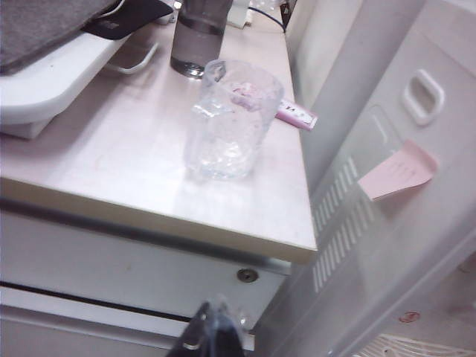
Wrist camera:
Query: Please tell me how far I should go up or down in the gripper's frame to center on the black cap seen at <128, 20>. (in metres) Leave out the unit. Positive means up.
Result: 0.047
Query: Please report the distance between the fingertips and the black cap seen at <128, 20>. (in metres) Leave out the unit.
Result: 0.438
